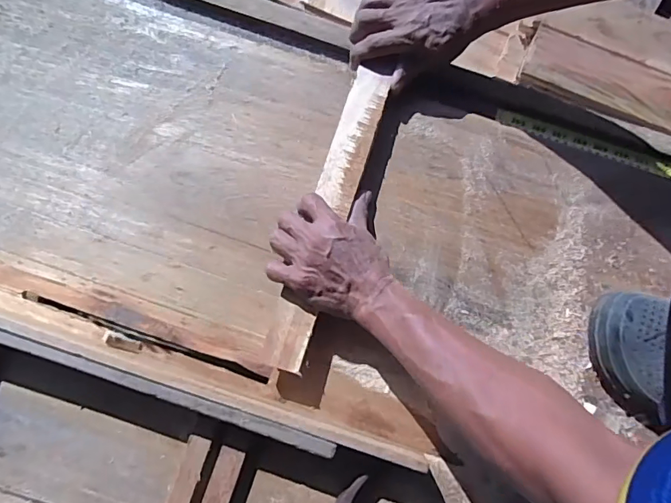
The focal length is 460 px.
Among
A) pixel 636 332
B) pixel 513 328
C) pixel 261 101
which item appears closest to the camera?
pixel 636 332

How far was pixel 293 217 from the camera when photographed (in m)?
0.450

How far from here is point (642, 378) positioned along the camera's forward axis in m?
0.431

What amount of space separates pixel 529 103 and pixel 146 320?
1.654 feet

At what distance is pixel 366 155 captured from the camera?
0.490 metres

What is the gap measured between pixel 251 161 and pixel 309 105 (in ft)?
0.310

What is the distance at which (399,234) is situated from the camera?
19.73 inches

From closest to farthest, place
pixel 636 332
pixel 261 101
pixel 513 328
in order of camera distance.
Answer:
pixel 636 332, pixel 513 328, pixel 261 101

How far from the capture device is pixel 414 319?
39.2 centimetres

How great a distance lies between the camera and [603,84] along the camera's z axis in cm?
61.2

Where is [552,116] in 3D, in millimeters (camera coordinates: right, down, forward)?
(263, -164, 542)

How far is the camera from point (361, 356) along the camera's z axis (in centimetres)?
47.6

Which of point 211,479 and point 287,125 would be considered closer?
point 211,479

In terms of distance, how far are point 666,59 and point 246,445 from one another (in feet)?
2.373

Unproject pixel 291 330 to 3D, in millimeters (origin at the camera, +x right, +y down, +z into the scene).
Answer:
(-42, 76, 446)

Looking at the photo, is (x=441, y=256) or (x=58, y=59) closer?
(x=441, y=256)

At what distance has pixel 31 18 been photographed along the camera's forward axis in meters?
0.560

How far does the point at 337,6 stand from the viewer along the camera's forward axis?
0.697 m

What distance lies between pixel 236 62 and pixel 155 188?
6.93 inches

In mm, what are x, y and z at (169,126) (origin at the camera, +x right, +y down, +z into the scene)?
(-187, -141, 528)

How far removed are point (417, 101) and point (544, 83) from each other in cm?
22.7

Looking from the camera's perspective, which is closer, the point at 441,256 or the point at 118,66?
the point at 441,256

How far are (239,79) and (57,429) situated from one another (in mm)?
416
